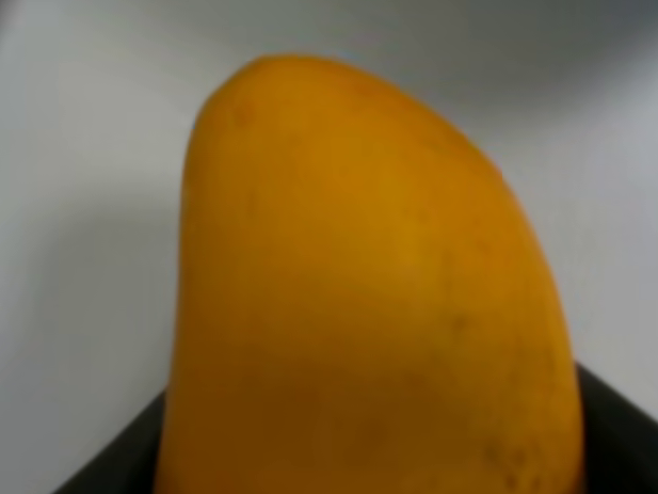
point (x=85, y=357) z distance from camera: 129 mm
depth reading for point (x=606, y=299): 127 mm
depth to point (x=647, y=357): 127 mm
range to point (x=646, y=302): 128 mm
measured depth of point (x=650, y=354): 127 mm
